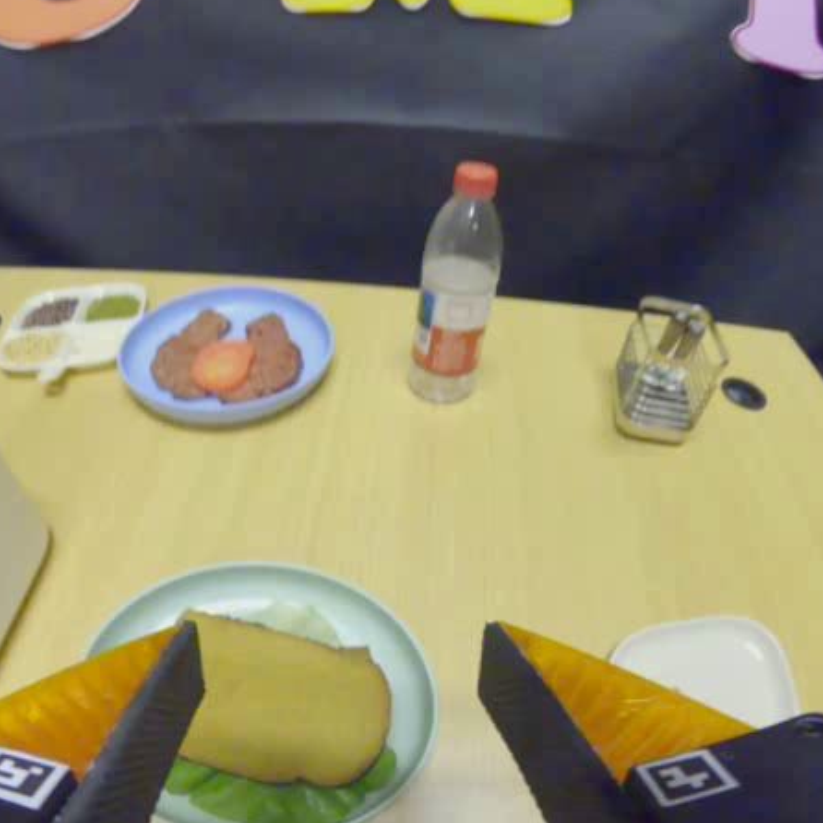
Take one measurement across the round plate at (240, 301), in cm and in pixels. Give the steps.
Real span ≈ 21.3 cm
Edges: (119, 356), (331, 356)
Apparent span = 331 - 119 = 212 px
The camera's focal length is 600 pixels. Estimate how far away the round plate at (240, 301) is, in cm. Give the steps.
Distance = focal length × real span / apparent span = 600 × 21.3 / 212 = 60.3 cm
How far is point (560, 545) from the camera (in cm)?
41.0
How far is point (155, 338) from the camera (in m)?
0.590
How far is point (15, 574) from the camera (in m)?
0.329
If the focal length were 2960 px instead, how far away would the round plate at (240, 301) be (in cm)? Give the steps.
Distance = focal length × real span / apparent span = 2960 × 21.3 / 212 = 297.4 cm
